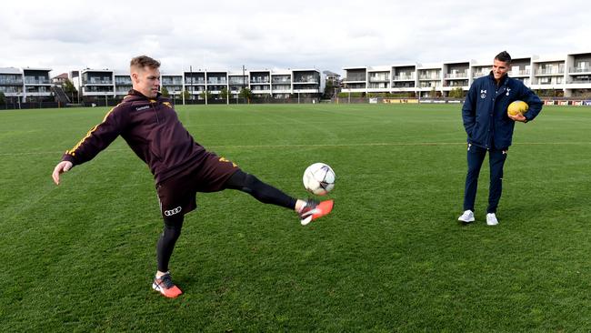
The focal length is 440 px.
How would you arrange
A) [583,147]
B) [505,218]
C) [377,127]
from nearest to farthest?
[505,218] → [583,147] → [377,127]

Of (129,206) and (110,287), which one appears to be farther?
(129,206)

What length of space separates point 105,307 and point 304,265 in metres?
1.81

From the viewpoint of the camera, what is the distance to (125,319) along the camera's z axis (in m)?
3.35

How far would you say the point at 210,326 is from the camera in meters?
3.25

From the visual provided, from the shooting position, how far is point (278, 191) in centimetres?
372

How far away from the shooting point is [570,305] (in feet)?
11.4

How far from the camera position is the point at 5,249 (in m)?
4.80

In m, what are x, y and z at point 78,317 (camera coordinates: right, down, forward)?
(-1.66, 1.15, 3.37)

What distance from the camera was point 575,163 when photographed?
10.3m

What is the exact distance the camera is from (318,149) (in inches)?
504

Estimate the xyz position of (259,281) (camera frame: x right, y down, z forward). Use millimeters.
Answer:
(-326, 1045, 4004)

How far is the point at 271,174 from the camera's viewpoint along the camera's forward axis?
30.2 feet

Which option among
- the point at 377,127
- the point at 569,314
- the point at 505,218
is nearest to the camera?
the point at 569,314

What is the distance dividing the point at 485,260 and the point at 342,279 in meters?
1.52

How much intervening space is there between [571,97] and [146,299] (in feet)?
248

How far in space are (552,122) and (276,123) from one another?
14912 mm

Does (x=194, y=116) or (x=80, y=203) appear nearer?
(x=80, y=203)

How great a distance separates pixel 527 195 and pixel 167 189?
597cm

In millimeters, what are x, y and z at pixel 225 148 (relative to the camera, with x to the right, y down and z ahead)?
(-2140, -538, 13375)

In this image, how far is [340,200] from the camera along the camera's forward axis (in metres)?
6.91

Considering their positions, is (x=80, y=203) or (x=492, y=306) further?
(x=80, y=203)

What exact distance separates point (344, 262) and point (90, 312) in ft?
7.60
